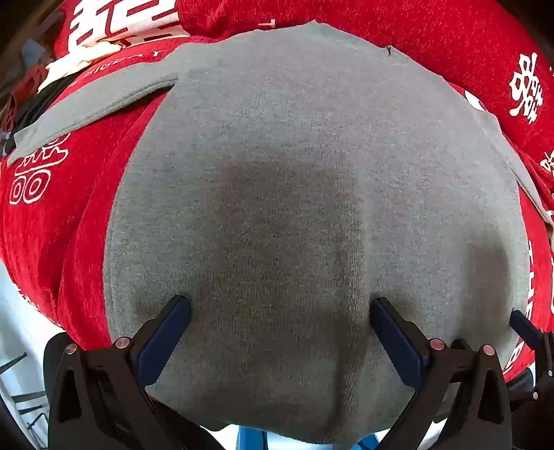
The point at x=288, y=191 lies at roughly 5.1 inches from the camera.
The vector from the point at x=239, y=261 to the point at x=283, y=65 has a length of 7.5 inches.
From the lens, the point at x=239, y=261 is about 4.6 inches away.
